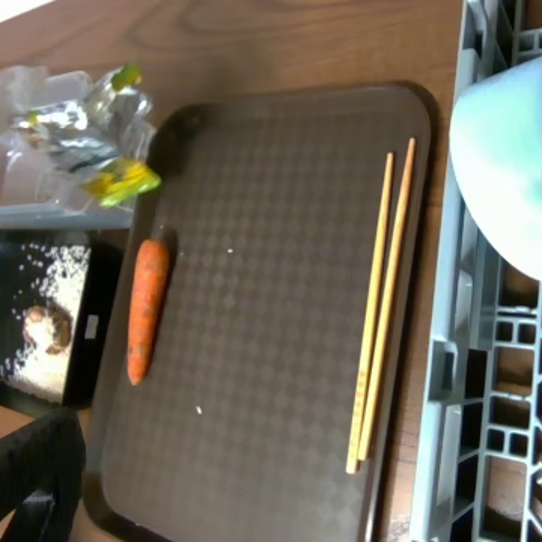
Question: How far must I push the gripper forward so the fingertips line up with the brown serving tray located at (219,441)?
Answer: I'd say 23.8 cm.

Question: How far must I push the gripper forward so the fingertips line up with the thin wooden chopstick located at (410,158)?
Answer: I'd say 30.1 cm.

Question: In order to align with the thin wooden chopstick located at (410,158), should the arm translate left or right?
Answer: Right, no doubt.

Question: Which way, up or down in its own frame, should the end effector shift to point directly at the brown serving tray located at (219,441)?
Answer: The gripper should go down.

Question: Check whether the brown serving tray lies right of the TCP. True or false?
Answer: false

